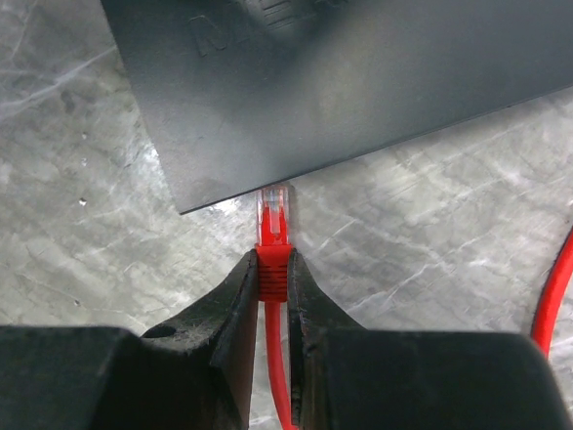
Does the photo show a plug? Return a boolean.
true
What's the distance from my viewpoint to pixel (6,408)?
1.2 in
